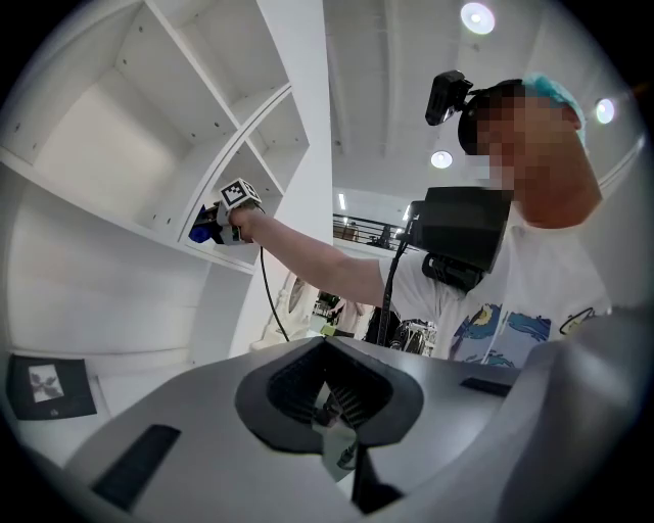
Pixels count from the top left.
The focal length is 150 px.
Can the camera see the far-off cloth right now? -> yep
